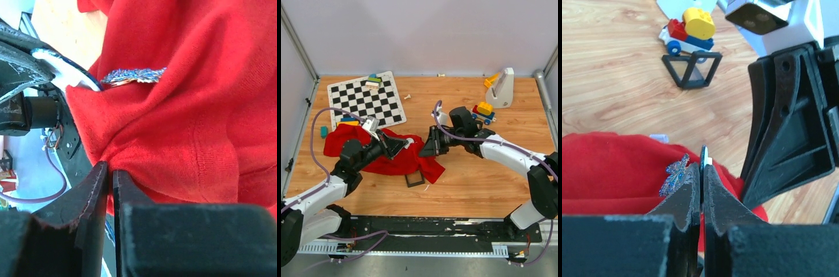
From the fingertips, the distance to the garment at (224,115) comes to 0.073 metres.
